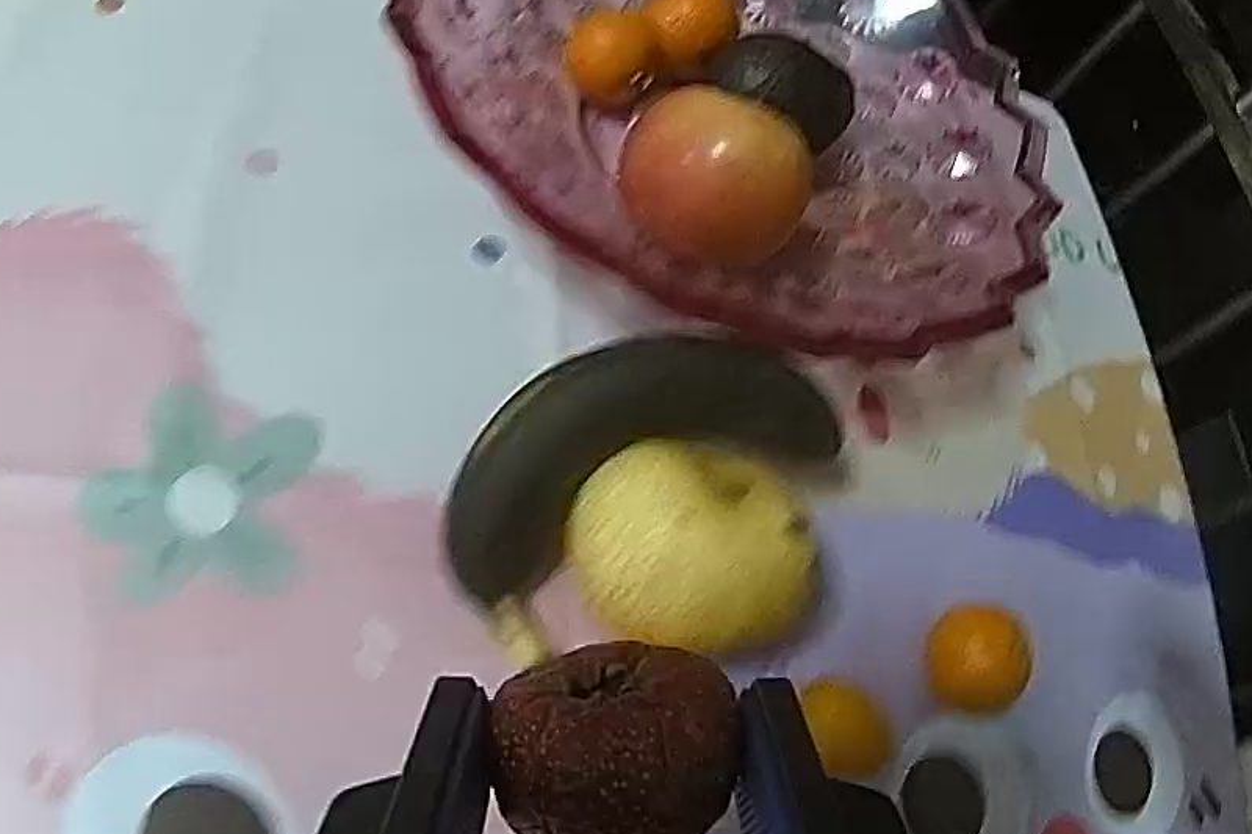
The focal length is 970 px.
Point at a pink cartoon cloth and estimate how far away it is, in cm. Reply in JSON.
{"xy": [8, 345], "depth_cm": 27.3}
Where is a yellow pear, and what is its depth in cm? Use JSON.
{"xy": [689, 548], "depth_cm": 25.8}
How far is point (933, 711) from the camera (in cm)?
33.1
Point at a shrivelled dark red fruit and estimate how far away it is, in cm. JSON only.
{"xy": [611, 770], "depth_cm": 11.2}
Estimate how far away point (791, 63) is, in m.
0.348
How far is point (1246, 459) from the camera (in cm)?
50.7
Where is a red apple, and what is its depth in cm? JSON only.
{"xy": [712, 172], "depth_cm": 30.8}
